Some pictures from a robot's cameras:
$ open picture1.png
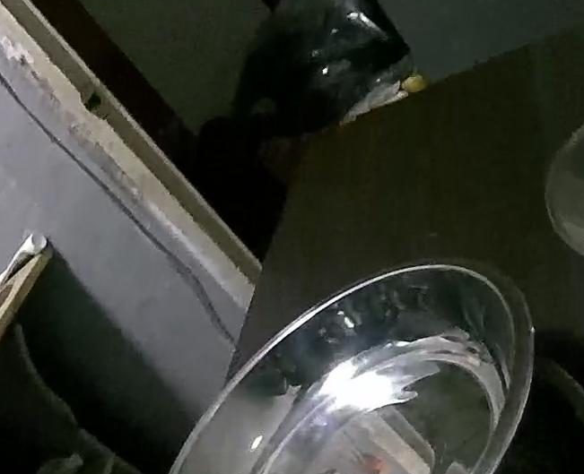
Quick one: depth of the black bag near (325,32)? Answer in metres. 1.756 meters
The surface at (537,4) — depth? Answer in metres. 1.063 meters
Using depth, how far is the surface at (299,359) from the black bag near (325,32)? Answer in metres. 1.617 meters
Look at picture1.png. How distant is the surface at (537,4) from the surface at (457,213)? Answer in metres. 0.854 meters
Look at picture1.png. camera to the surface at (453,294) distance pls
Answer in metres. 0.219 meters
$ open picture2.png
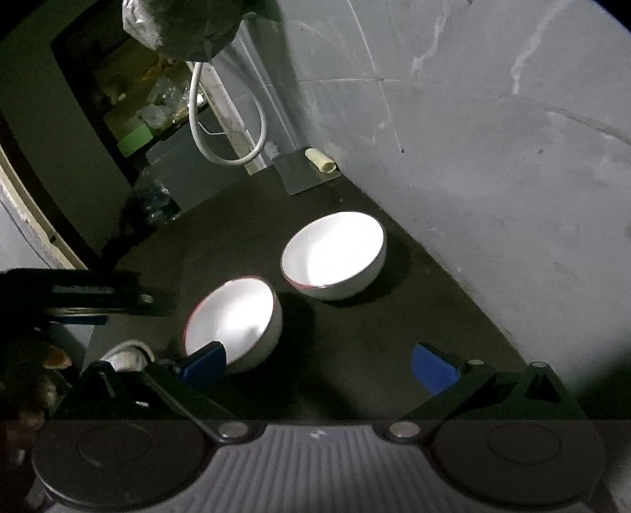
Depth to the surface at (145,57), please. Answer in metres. 1.234 meters
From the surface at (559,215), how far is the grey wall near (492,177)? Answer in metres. 0.040 meters
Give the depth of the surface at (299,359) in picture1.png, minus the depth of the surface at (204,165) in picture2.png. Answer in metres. -0.788 meters
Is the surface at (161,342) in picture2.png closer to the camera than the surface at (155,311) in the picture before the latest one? yes
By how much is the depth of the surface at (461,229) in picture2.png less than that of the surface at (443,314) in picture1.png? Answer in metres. 0.057 meters
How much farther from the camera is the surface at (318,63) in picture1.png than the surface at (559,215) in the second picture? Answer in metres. 1.667 meters
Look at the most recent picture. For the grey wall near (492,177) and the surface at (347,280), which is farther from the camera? the surface at (347,280)
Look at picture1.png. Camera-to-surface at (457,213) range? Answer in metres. 0.380 meters
